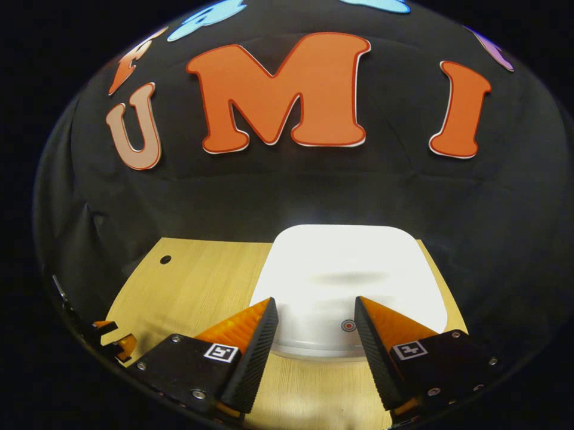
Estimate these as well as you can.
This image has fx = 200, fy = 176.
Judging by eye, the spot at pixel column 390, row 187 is 39.7 cm from the camera.
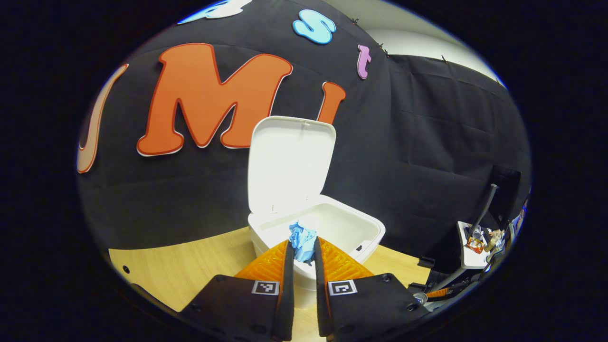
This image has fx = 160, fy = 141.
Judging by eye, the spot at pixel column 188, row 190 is 31.0 cm from the camera.
